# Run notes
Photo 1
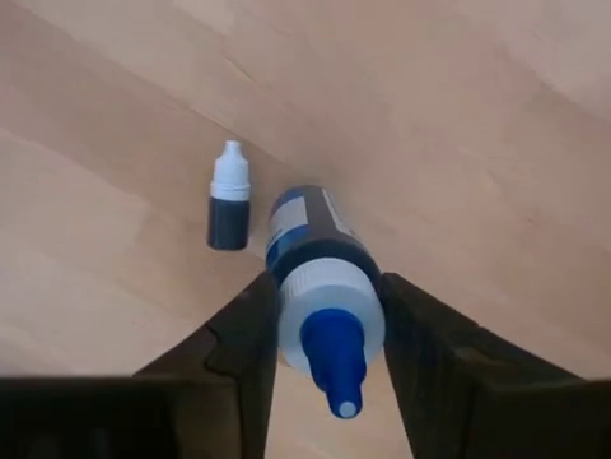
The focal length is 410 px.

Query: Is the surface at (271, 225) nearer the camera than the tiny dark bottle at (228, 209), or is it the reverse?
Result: surface at (271, 225)
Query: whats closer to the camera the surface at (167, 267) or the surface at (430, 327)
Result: surface at (430, 327)
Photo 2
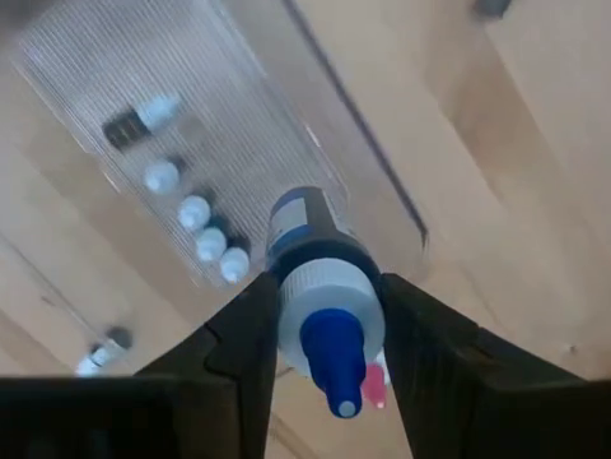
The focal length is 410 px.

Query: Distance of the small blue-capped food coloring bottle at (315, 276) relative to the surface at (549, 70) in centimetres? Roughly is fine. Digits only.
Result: 25
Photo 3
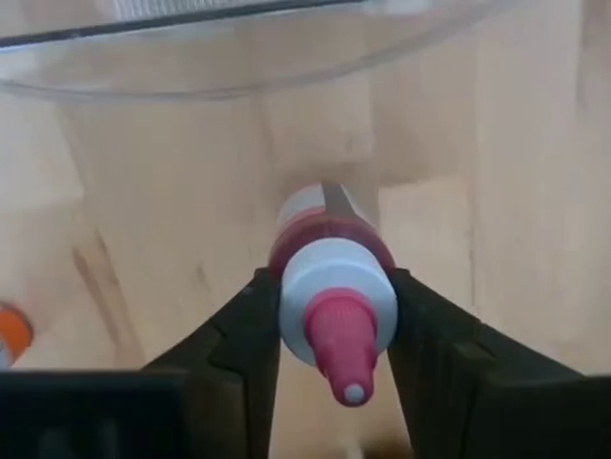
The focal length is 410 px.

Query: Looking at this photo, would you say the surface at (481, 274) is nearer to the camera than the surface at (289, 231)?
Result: no
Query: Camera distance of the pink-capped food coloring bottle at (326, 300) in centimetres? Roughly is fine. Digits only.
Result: 9
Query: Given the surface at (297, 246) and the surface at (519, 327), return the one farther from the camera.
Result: surface at (519, 327)
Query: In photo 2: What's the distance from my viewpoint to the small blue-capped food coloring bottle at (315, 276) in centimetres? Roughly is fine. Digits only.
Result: 9
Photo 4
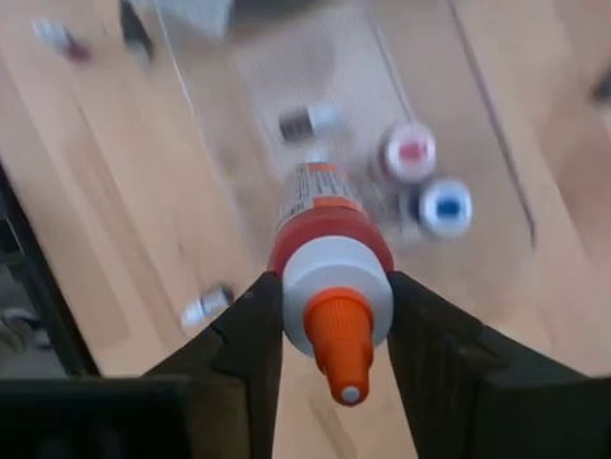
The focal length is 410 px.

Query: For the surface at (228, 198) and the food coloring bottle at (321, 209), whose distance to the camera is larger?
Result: surface at (228, 198)
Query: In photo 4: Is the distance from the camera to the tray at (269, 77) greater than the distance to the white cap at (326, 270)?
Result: yes
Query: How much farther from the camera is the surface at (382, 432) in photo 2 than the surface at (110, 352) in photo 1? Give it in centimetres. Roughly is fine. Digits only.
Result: 14
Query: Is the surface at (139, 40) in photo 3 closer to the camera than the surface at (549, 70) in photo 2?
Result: yes
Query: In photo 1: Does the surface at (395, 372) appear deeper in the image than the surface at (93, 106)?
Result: no
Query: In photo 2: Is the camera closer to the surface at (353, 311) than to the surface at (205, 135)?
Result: yes
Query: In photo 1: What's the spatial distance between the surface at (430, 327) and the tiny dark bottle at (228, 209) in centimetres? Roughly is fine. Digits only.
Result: 12
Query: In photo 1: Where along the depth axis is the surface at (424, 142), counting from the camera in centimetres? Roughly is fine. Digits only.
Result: 19
